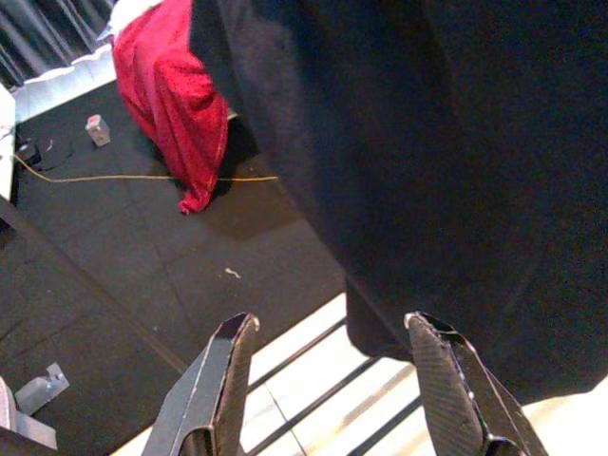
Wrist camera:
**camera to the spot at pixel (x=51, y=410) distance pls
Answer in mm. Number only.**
959

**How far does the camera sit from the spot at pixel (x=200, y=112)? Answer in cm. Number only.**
117.8

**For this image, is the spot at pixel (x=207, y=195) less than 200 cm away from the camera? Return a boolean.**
true

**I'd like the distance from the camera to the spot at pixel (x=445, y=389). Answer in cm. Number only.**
8.5

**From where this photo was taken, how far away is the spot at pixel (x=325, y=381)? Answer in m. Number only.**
0.884

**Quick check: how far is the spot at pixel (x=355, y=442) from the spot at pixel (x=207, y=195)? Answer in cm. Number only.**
90.6

